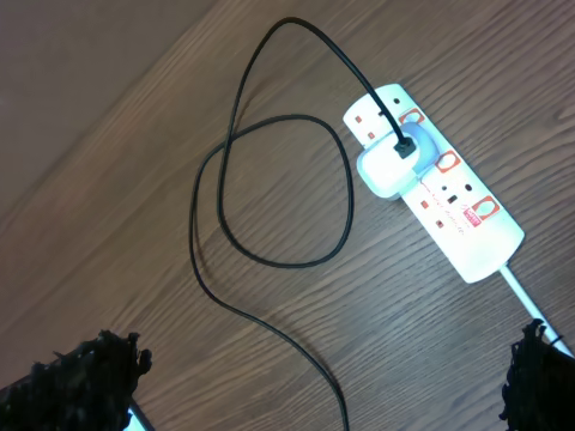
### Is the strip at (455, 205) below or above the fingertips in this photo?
The strip at (455, 205) appears above the fingertips in the photo.

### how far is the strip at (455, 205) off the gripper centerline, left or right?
Looks like 11.4 centimeters to the right.

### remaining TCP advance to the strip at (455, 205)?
Estimated 24.7 centimeters.

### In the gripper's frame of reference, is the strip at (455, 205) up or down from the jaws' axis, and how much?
It's 6.6 centimeters down.

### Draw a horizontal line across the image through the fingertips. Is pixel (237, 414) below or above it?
Pixel (237, 414) appears below the fingertips in the image.

